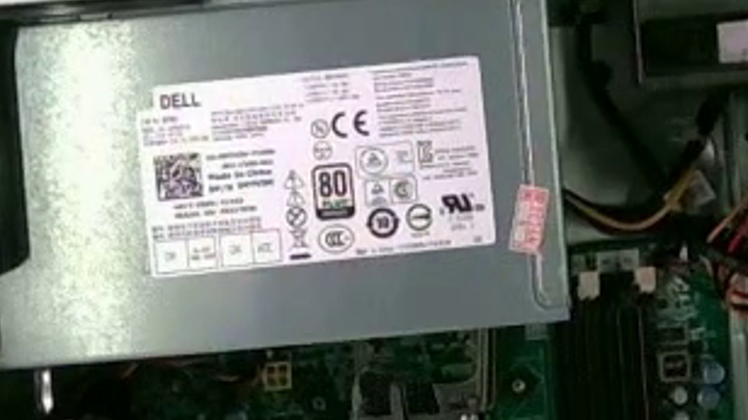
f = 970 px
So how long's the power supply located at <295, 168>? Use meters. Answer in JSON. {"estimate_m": 0.118}
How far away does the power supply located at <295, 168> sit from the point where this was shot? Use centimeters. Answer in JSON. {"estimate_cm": 21.6}
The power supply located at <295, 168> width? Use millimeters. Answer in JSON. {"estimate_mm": 76}
